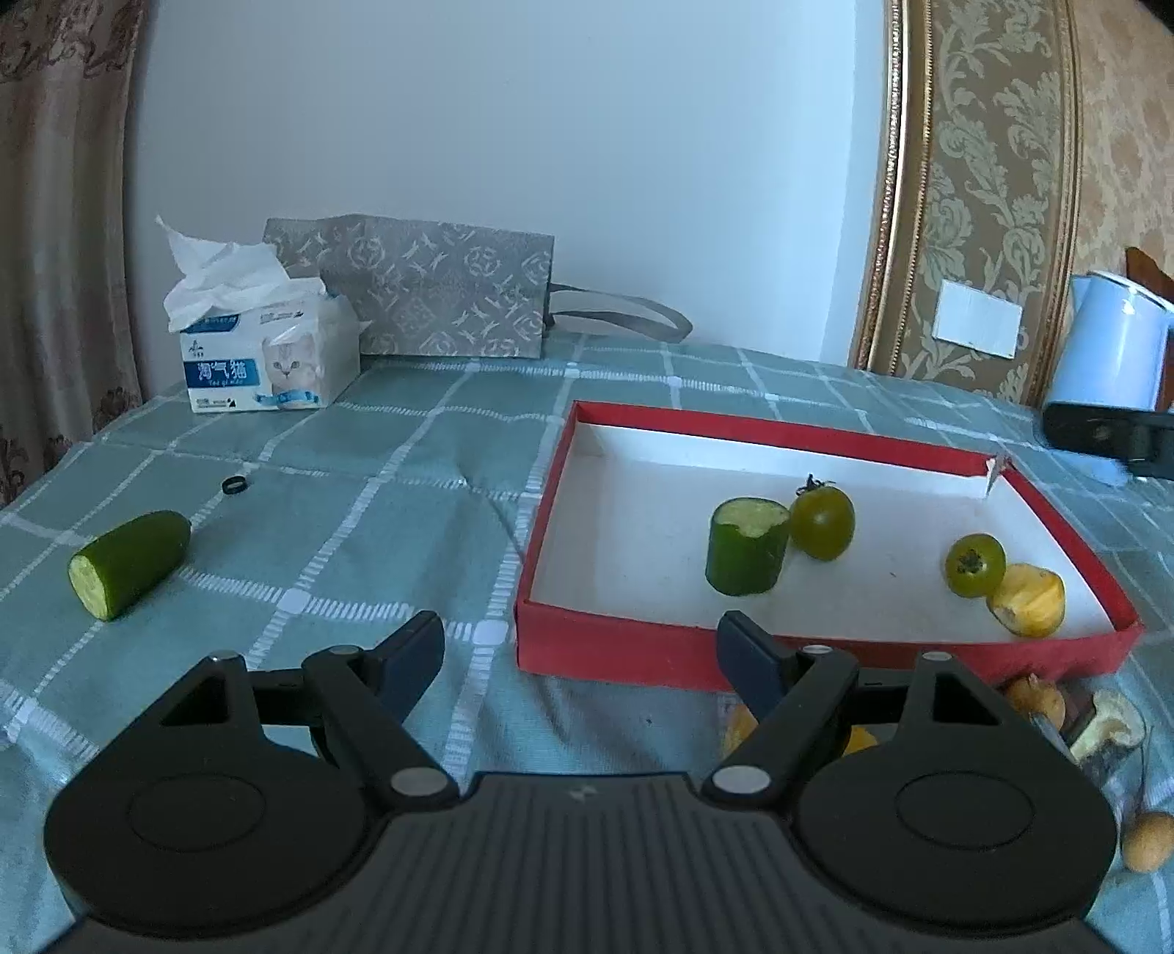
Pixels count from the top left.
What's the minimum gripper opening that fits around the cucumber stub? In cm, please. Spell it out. Three centimetres.
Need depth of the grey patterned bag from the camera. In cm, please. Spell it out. Forty-seven centimetres.
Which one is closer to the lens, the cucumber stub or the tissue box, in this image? The cucumber stub.
